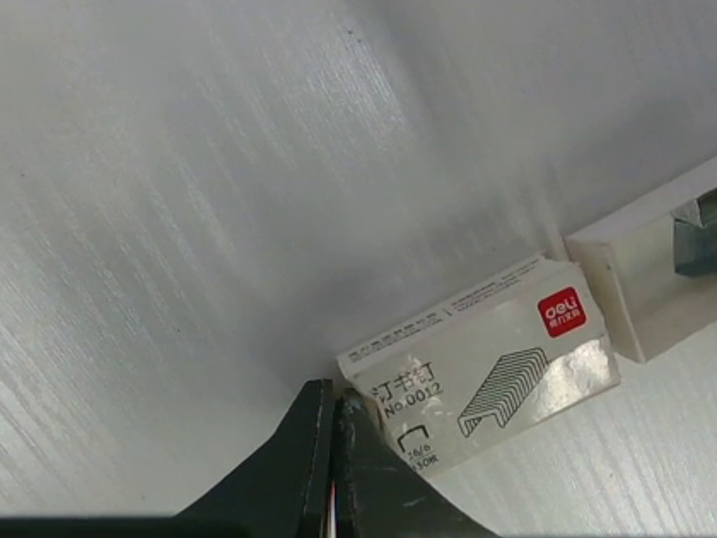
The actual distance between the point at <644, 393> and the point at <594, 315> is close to 0.044 m.
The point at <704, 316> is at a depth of 0.149 m.
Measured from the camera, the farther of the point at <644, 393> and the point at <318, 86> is the point at <644, 393>.
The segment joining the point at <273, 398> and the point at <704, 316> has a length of 0.096 m.
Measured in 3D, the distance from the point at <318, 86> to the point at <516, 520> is 0.117 m.
